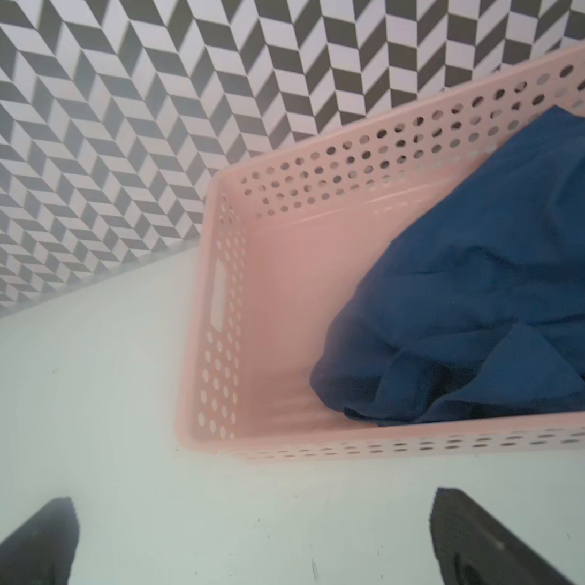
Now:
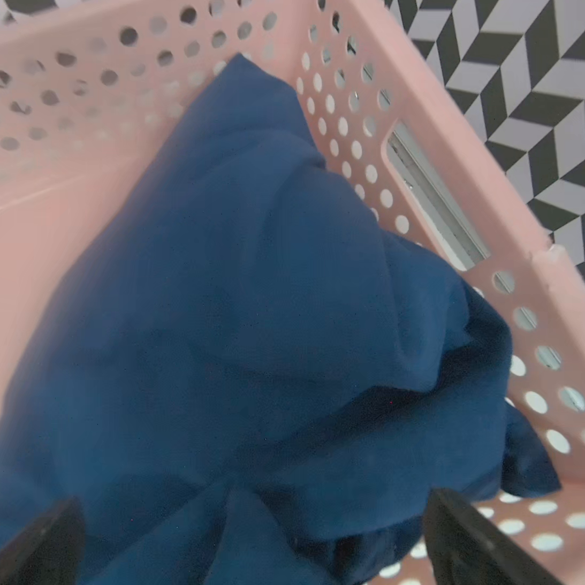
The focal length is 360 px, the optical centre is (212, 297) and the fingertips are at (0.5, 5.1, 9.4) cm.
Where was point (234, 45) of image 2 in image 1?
[550, 102]
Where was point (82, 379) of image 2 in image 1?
[410, 280]
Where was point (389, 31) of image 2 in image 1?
out of view
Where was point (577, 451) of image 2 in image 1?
out of view
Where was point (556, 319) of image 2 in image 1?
out of view
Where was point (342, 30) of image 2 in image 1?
out of view
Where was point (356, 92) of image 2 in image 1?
out of view
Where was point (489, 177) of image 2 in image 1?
out of view
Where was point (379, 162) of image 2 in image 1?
out of view
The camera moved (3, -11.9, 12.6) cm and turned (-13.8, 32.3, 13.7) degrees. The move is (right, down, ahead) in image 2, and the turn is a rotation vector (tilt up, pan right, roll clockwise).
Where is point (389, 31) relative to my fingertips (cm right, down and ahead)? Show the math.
Same point in image 1: out of view, so can't triangulate
Depth by eye ≈ 15.8 cm
Right of the camera ≈ 7.8 cm
Down from the camera ≈ -10.9 cm
Offset = (right, down, depth) - fingertips = (7.8, -10.9, 15.8) - (0.5, 5.1, 9.4) = (7.3, -16.0, 6.4) cm
Between the fingers? no
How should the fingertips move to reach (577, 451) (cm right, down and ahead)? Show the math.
Same point in image 1: out of view, so can't triangulate
Depth by eye ≈ 13.2 cm
Right of the camera ≈ 13.4 cm
Down from the camera ≈ 5.3 cm
Offset = (right, down, depth) - fingertips = (13.4, 5.3, 13.2) - (0.5, 5.1, 9.4) = (12.9, 0.2, 3.8) cm
Between the fingers? no
